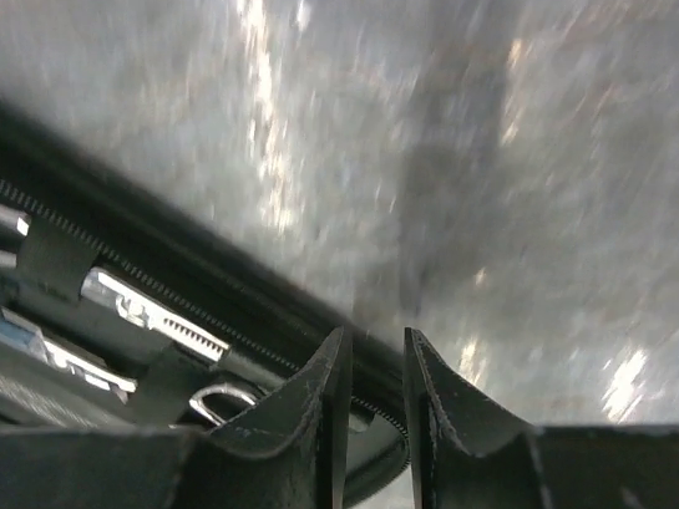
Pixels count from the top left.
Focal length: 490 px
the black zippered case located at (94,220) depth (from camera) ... 14.0 cm
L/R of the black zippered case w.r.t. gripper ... left
